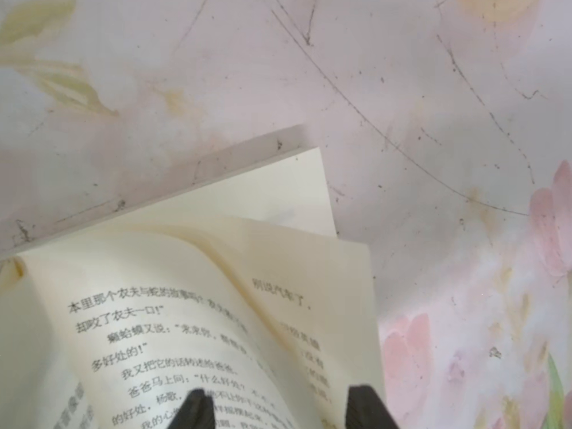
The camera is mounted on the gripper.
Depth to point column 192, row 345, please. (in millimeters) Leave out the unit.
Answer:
166
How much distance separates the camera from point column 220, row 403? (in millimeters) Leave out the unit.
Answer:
173
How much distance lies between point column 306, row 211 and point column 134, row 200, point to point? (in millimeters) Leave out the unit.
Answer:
83
